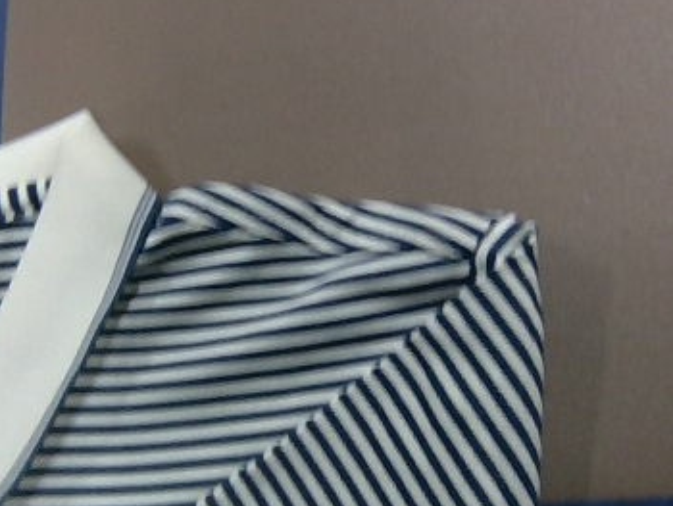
**Question:** camera to the spot at pixel (150, 206) distance pls
No need to be exact. Answer in a sentence.
**Answer:** Its depth is about 29 cm.

**Question:** camera to the spot at pixel (314, 85) distance pls
No need to be exact. Answer in a sentence.
**Answer:** Its depth is about 29 cm.

**Question:** camera to the spot at pixel (14, 278) distance pls
No need to be exact. Answer in a sentence.
**Answer:** Its depth is about 30 cm.

**Question:** camera to the spot at pixel (420, 291) distance pls
No need to be exact. Answer in a sentence.
**Answer:** Its depth is about 25 cm.

**Question:** camera to the spot at pixel (618, 399) distance pls
No need to be exact. Answer in a sentence.
**Answer:** Its depth is about 24 cm.

**Question:** camera to the spot at pixel (22, 297) distance pls
No need to be exact. Answer in a sentence.
**Answer:** Its depth is about 29 cm.

**Question:** Checking: how far is the spot at pixel (314, 85) from the spot at pixel (22, 297)? No need to be exact. Tell me briefly.
**Answer:** Close to 12 cm.

**Question:** Estimate the true distance between the spot at pixel (150, 206) and the spot at pixel (420, 291). No need to be exact. Tell me briefly.
**Answer:** roughly 9 cm

